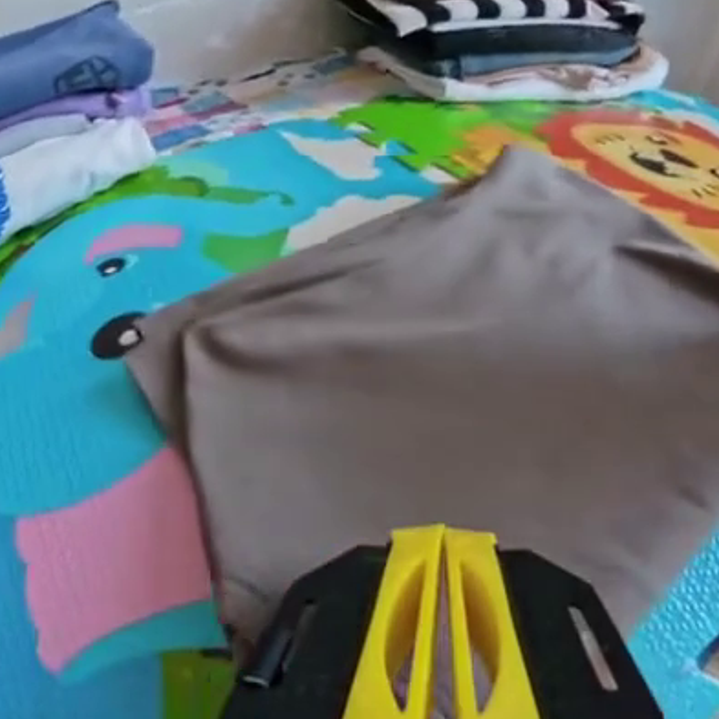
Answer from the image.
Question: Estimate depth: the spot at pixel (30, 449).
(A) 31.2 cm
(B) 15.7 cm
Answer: (A) 31.2 cm

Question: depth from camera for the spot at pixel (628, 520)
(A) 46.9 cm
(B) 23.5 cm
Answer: (B) 23.5 cm

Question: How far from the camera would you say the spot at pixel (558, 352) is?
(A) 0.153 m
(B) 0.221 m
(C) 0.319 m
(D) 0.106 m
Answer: (C) 0.319 m

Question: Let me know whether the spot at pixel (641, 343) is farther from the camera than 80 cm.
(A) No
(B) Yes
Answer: (A) No

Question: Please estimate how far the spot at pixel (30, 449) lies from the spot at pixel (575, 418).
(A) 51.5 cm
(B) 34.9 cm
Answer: (B) 34.9 cm

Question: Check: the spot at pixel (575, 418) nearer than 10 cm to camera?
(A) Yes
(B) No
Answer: (B) No

